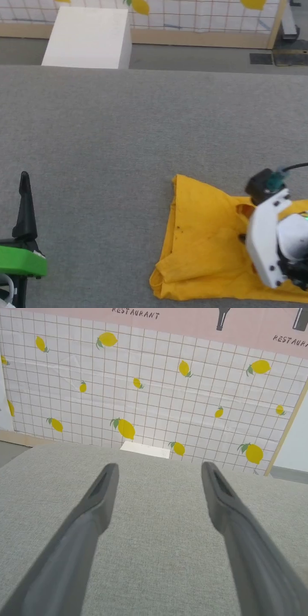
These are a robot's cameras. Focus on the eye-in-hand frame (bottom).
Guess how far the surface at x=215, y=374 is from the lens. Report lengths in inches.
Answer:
31.4in.
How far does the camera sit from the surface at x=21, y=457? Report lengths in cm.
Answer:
41.4cm.
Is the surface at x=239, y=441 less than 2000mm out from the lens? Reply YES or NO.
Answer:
YES.
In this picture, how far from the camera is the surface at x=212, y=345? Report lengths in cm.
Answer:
75.1cm.
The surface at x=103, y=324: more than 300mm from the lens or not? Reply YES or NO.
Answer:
YES.
